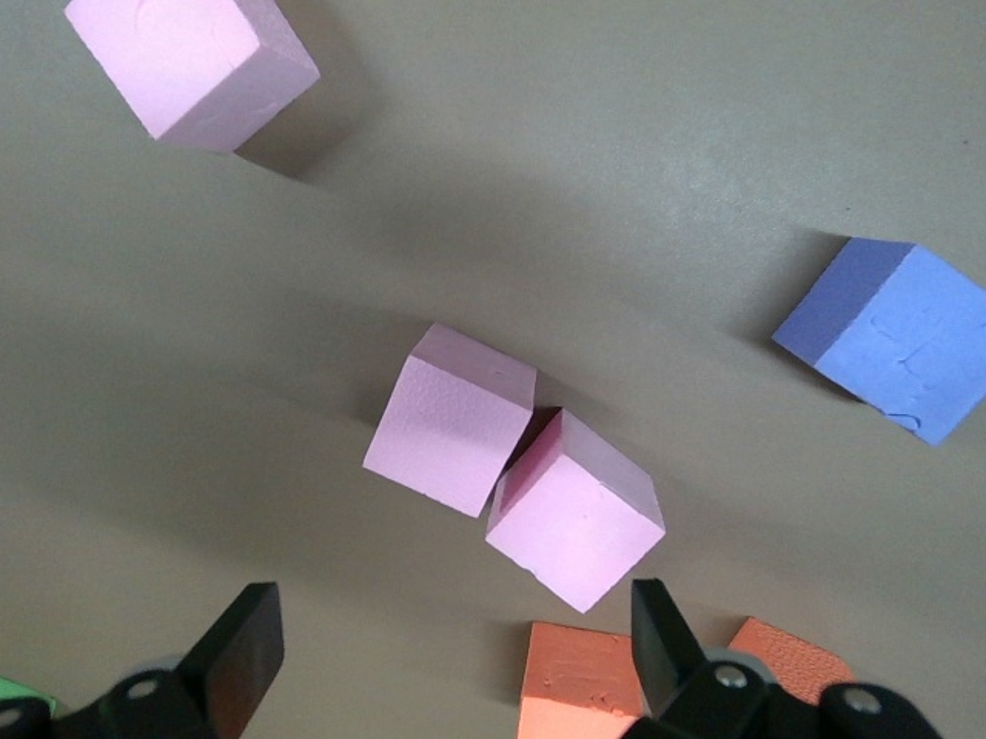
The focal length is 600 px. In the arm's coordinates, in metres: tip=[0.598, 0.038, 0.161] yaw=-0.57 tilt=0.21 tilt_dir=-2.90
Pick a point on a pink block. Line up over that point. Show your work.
Pink block: pixel (204, 70)
Spot straight below the gripper: (503, 445)
Gap right in the picture ≈ -0.121 m
Gap up in the picture ≈ 0.155 m
Picture right, in the arm's axes = (cos(yaw), sin(yaw)) = (cos(-0.57), sin(-0.57)) = (0.842, -0.540)
Picture up, in the arm's axes = (-sin(yaw), cos(yaw)) = (0.540, 0.842)
Move = gap right × picture right + gap up × picture up = -0.121 × (0.842, -0.540) + 0.155 × (0.540, 0.842) = (-0.018, 0.196) m
Goal = tip + move = (0.598, 0.038) + (-0.018, 0.196) = (0.580, 0.234) m
Length of the move = √((-0.018)² + 0.196²) = 0.197 m
Lined up before the move (within 0.02 m)? 0.197 ≥ 0.02, so no
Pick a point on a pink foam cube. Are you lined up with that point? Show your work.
Pink foam cube: pixel (576, 516)
Spot straight below the gripper: (503, 445)
Gap right in the picture ≈ 0.033 m
Gap up in the picture ≈ -0.035 m
Picture right, in the arm's axes = (cos(yaw), sin(yaw)) = (cos(-0.57), sin(-0.57)) = (0.842, -0.540)
Picture up, in the arm's axes = (-sin(yaw), cos(yaw)) = (0.540, 0.842)
Move = gap right × picture right + gap up × picture up = 0.033 × (0.842, -0.540) + (-0.035) × (0.540, 0.842) = (0.009, -0.047) m
Goal = tip + move = (0.598, 0.038) + (0.009, -0.047) = (0.607, -0.009) m
Length of the move = √(0.009² + (-0.047)²) = 0.048 m
Lined up (within 0.02 m)? 0.048 ≥ 0.02, so no
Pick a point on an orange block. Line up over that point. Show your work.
Orange block: pixel (580, 678)
Spot straight below the gripper: (503, 445)
Gap right in the picture ≈ 0.038 m
Gap up in the picture ≈ -0.144 m
Picture right, in the arm's axes = (cos(yaw), sin(yaw)) = (cos(-0.57), sin(-0.57)) = (0.842, -0.540)
Picture up, in the arm's axes = (-sin(yaw), cos(yaw)) = (0.540, 0.842)
Move = gap right × picture right + gap up × picture up = 0.038 × (0.842, -0.540) + (-0.144) × (0.540, 0.842) = (-0.046, -0.142) m
Goal = tip + move = (0.598, 0.038) + (-0.046, -0.142) = (0.552, -0.104) m
Length of the move = √((-0.046)² + (-0.142)²) = 0.149 m
Lined up before the move (within 0.02 m)? 0.149 ≥ 0.02, so no
